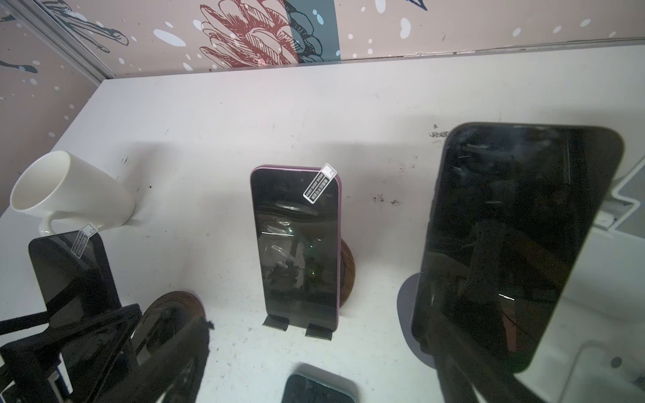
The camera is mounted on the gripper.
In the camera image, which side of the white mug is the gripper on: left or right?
right
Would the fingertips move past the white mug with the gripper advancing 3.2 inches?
no
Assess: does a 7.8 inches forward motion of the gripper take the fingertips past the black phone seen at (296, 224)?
yes
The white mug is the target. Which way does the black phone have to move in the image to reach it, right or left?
left
